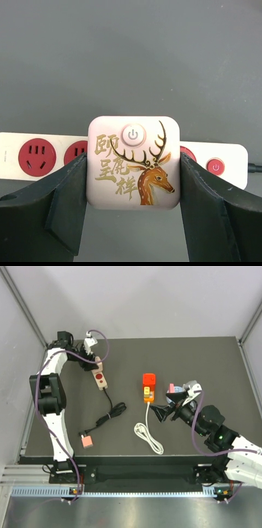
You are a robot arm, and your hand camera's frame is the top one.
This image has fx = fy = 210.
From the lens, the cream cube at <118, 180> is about 12 cm away.
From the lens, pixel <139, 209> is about 12 cm away.
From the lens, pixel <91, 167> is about 12 cm away.
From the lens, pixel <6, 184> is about 23 cm away.
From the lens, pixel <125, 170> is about 12 cm away.
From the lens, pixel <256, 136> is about 23 cm away.
